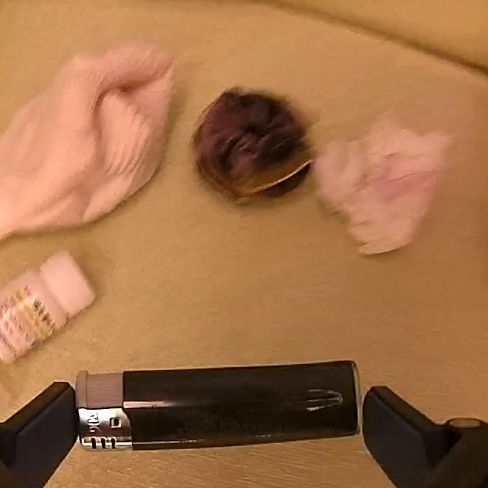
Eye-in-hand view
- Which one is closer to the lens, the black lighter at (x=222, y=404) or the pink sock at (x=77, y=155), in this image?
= black lighter
